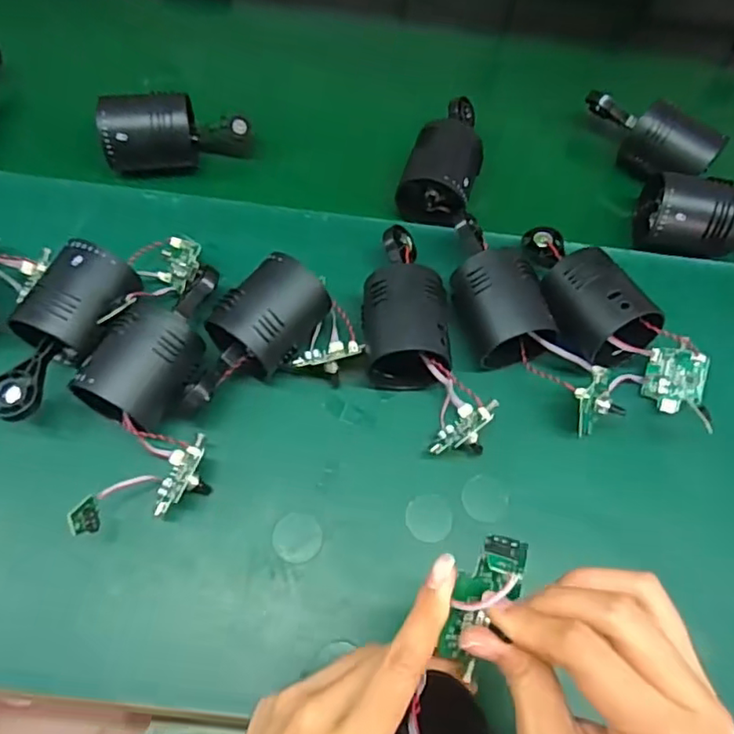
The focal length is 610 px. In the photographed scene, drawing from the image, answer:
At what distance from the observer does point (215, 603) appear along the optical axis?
349 millimetres

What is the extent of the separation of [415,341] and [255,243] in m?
0.173

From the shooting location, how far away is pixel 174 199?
18.64 inches

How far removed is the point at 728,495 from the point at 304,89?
3.097 feet

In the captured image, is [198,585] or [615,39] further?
[615,39]

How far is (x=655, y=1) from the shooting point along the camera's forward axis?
0.854 metres

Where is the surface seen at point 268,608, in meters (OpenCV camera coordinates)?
(-0.057, 0.139, 0.348)

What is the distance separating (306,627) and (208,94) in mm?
973

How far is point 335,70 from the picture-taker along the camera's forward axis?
40.98 inches

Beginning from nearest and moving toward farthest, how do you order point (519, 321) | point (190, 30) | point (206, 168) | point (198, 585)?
point (198, 585), point (519, 321), point (190, 30), point (206, 168)

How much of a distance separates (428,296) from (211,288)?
0.469ft

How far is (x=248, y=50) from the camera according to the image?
1019 millimetres

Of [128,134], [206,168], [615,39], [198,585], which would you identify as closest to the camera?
[198,585]

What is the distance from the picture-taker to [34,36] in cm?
97.3

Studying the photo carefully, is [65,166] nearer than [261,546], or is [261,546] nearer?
[261,546]

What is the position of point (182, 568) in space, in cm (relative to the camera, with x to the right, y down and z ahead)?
(-10.9, 11.9, 35.8)

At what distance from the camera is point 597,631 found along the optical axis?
208 millimetres

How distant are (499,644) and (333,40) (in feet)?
3.344

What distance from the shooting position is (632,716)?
194 mm

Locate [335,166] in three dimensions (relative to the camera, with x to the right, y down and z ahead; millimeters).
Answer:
(-60, -377, 1138)

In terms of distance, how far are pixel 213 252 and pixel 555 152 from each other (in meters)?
0.715

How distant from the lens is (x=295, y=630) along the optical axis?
343mm

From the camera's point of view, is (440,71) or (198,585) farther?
(440,71)
